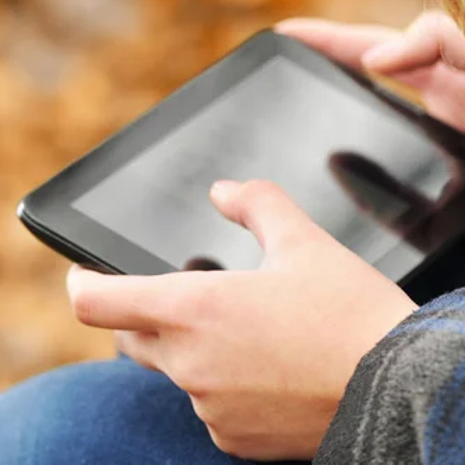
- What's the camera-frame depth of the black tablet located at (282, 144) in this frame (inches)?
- 26.8 inches
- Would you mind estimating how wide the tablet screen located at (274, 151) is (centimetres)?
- 7.9 centimetres
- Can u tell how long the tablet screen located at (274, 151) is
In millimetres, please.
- 149 millimetres
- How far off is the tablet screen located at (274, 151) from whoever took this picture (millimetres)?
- 678 millimetres
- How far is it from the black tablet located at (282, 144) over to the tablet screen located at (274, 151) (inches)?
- 0.2 inches
